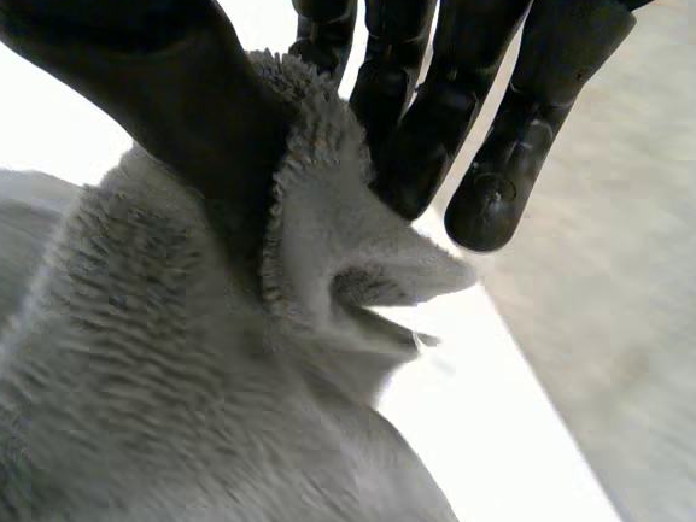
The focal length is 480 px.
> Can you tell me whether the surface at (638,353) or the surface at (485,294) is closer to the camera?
the surface at (638,353)
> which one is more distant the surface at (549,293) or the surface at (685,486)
the surface at (549,293)
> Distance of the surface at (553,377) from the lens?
around 58.0 centimetres
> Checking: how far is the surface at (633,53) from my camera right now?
around 60.1 centimetres
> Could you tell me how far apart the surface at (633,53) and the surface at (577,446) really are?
around 48.8 centimetres
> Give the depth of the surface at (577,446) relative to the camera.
around 54.5 centimetres
